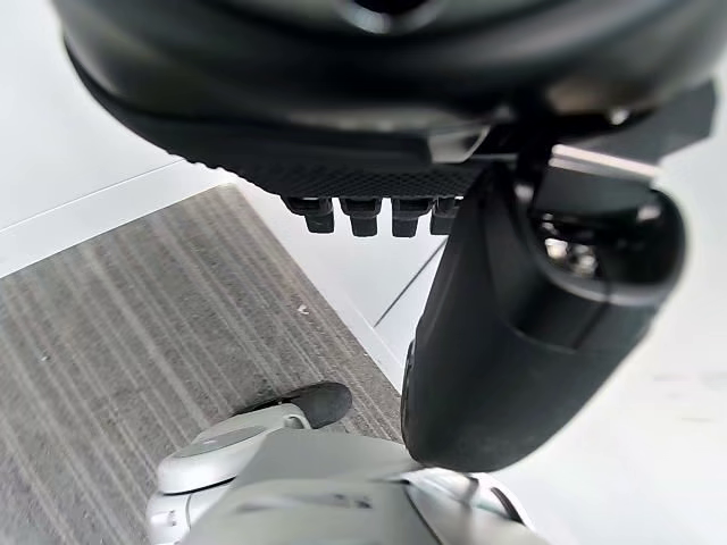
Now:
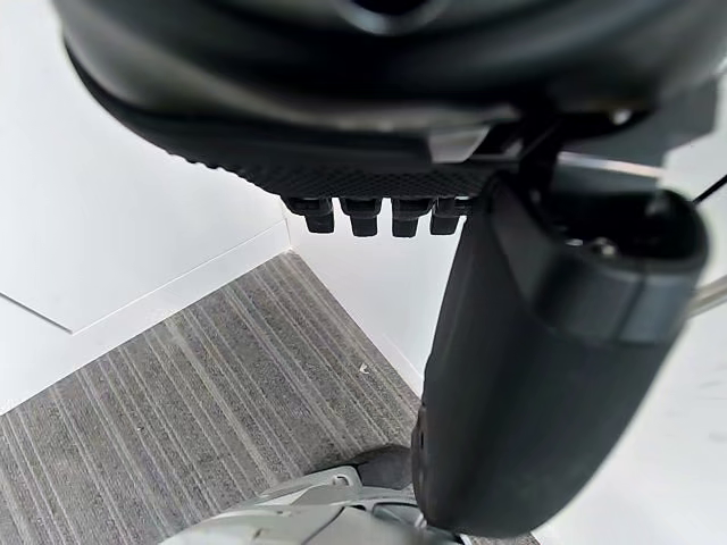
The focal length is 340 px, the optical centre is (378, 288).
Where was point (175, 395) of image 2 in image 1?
[88, 325]
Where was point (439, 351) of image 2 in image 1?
on the gripper
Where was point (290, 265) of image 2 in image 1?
[228, 199]
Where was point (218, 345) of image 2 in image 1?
[141, 276]
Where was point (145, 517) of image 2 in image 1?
[50, 450]
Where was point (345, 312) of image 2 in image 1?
[287, 253]
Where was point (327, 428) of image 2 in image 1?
[260, 365]
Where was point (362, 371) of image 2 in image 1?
[301, 312]
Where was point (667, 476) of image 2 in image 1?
hidden
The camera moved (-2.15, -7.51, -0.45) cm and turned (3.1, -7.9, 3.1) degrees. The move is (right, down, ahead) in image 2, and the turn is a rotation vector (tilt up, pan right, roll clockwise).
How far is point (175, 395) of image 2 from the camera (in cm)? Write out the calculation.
In image 1: (88, 325)
Lens distortion: small
Corrected for the turn = (88, 325) rotated by (-3.1, 7.9, -3.1) degrees = (162, 352)
Disparity in y = 352 - 395 = -43 px
Pixels from centre = 352 - 288 = 64 px
Depth = (focal length * move down - pixels from centre * move ahead) / disparity = (340 * (-7.51) - 64 * (-0.45)) / (-43) = (-2553.4 - (-28.8)) / (-43) = -2524.6 / (-43) = 58.7 cm
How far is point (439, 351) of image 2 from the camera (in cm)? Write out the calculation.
In image 1: it moves with the camera, so can't triangulate
Depth: about 6.0 cm
